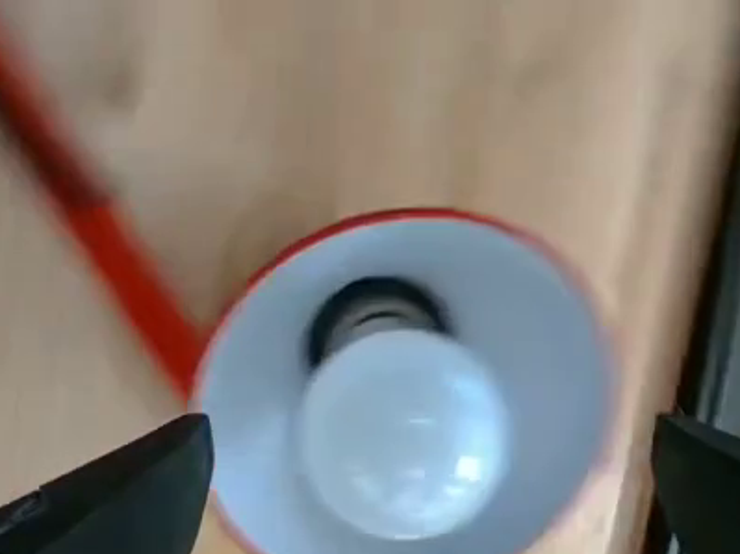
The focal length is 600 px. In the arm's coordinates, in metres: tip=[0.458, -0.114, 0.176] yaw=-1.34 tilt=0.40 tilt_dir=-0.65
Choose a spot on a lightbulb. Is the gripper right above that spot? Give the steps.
Lightbulb: pixel (399, 432)
Spot straight below the gripper: (360, 388)
Error right in the image ~ 0.010 m
Error up in the image ~ -0.012 m
Image right, in the arm's axes = (cos(yaw), sin(yaw)) = (cos(-1.34), sin(-1.34)) = (0.229, -0.973)
Image up, in the arm's axes = (-sin(yaw), cos(yaw)) = (0.973, 0.229)
Move = error right * image right + error up * image up = 0.010 * (0.229, -0.973) + (-0.012) * (0.973, 0.229) = (-0.009, -0.012) m
New position = tip + move = (0.458, -0.114) + (-0.009, -0.012) = (0.449, -0.126) m
Distance to move = sqrt((-0.009)**2 + (-0.012)**2) = 0.015 m
Lined up (within 0.02 m)? 0.015 < 0.02, so yes
